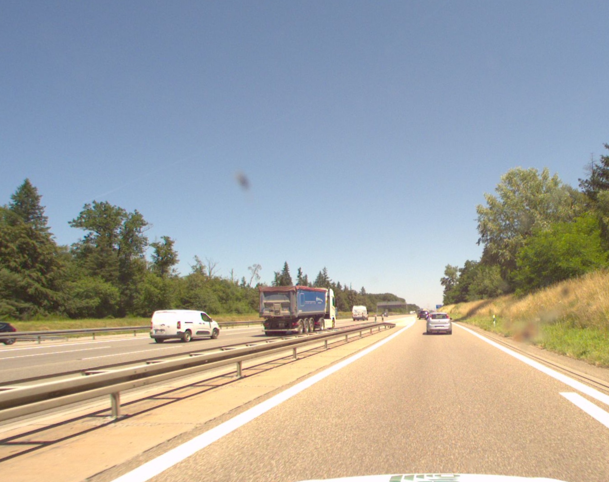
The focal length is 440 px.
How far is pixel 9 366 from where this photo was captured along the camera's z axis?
629 inches

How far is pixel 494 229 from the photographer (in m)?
53.6

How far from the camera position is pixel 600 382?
735 cm

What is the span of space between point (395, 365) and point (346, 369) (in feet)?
4.83

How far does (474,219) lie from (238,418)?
5655 centimetres

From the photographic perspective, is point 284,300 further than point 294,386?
Yes

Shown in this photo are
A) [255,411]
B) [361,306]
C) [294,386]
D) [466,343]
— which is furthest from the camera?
[361,306]

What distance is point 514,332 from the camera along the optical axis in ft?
69.2

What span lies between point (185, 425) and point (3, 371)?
10902mm

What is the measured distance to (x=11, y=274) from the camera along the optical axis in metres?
80.2

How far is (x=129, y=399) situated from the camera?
8.62m

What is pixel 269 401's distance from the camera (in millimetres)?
7484

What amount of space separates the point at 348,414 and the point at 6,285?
86.4 metres

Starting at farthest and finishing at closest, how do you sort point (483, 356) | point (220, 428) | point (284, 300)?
point (284, 300) > point (483, 356) > point (220, 428)

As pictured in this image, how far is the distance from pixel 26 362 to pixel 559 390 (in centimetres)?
1738

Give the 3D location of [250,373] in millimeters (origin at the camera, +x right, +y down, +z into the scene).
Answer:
(-1278, 3299, 11376)

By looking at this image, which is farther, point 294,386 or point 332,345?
point 332,345

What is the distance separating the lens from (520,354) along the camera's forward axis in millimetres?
12797

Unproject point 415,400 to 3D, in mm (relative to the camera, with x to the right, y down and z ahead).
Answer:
(1832, 2608, 6824)

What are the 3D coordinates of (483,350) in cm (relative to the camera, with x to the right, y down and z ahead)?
(660, 392, 1483)

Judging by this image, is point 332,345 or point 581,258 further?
point 581,258

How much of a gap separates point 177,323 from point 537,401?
2207 cm

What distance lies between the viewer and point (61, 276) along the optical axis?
94.1 m
